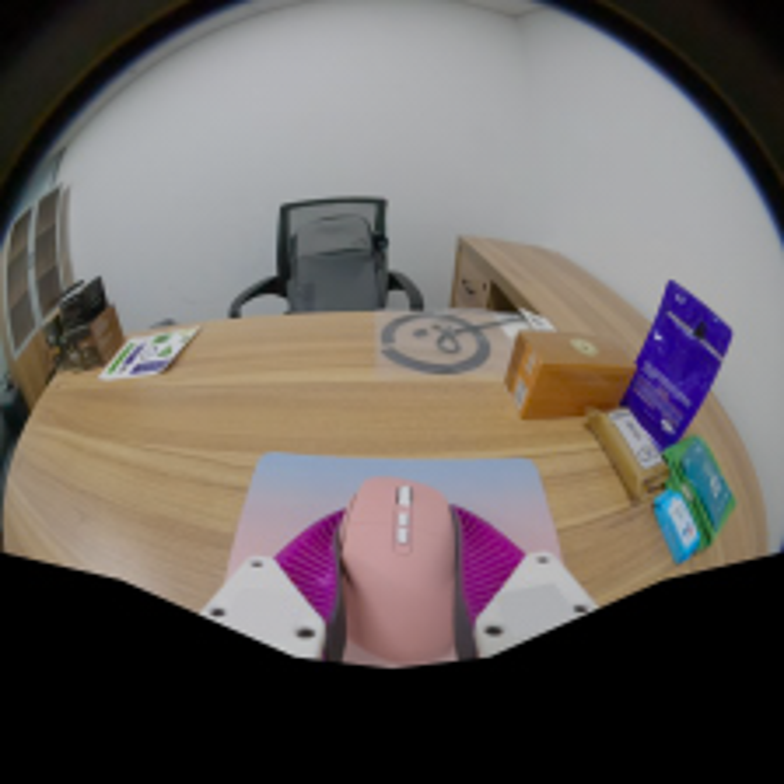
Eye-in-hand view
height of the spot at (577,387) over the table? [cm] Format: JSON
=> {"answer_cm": 4.9}
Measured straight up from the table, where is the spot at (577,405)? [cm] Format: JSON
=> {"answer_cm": 2.2}
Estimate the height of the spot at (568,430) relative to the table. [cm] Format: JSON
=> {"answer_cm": 0.0}
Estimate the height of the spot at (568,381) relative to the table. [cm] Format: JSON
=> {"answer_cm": 5.8}
